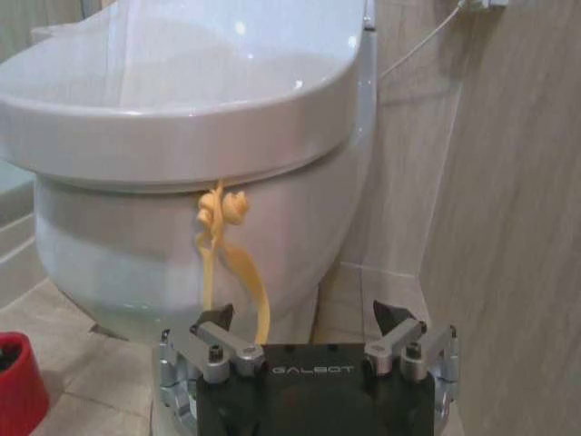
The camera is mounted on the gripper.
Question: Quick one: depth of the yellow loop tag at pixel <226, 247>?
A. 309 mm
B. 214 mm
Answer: B.

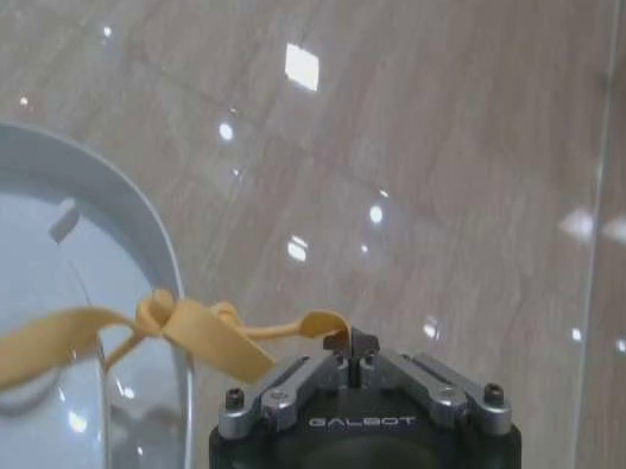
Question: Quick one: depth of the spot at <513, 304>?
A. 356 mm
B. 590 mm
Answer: B.

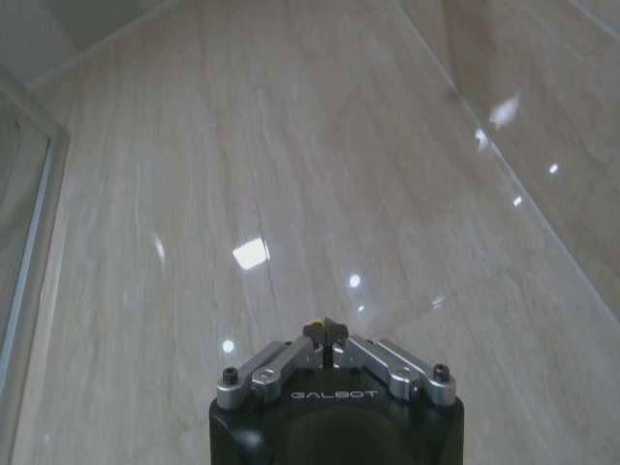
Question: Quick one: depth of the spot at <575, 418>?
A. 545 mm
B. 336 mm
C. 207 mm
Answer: A.

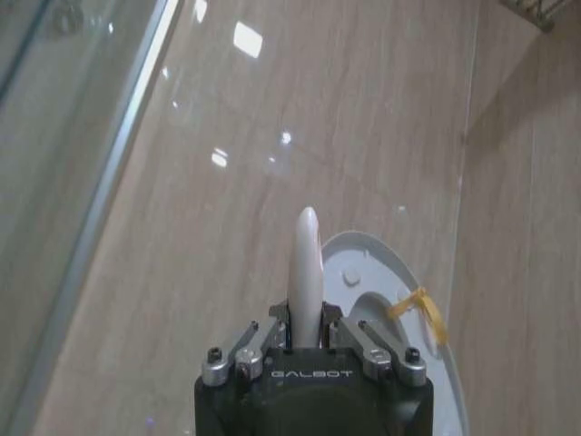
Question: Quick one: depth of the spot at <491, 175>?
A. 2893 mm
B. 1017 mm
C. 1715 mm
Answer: B.

